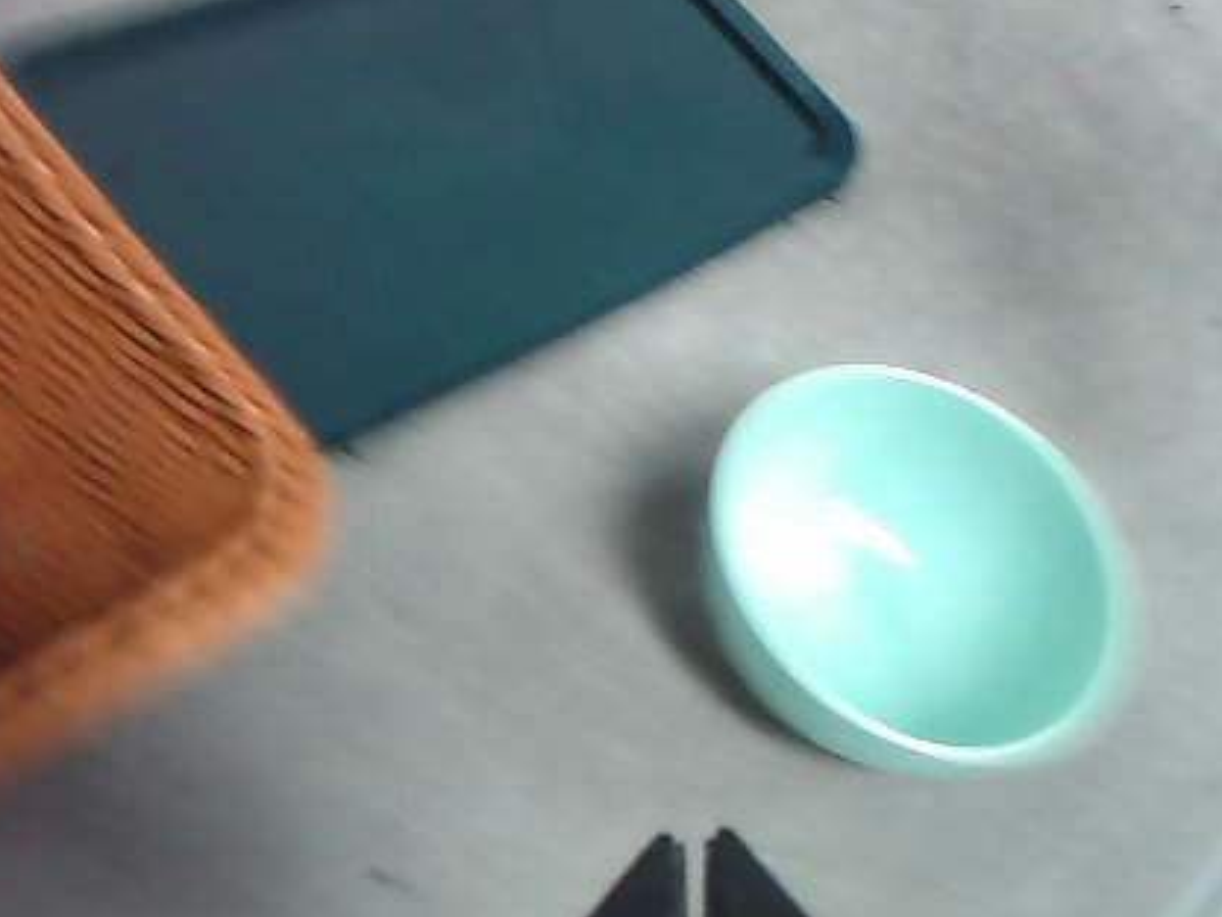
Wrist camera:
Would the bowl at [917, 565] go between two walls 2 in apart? No.
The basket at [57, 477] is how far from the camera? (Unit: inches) 13.5 in from the camera.
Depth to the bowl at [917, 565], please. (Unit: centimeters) Its depth is about 42.8 cm.
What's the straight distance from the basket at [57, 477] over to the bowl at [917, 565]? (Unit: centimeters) Around 25.1 cm.
